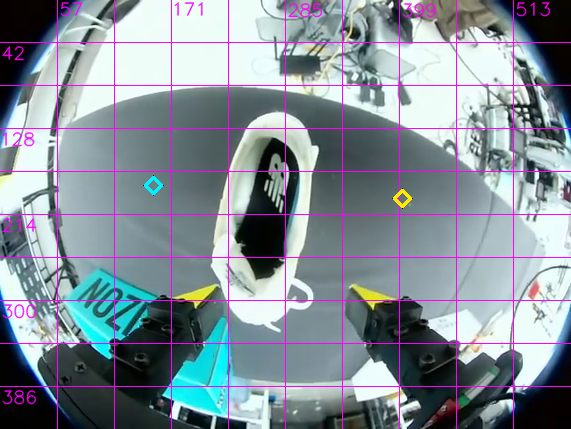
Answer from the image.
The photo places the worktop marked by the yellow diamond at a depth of 25.1 cm.
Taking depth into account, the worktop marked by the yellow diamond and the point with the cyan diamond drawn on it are 38.9 cm apart.
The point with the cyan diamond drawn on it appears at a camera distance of 24.3 cm.
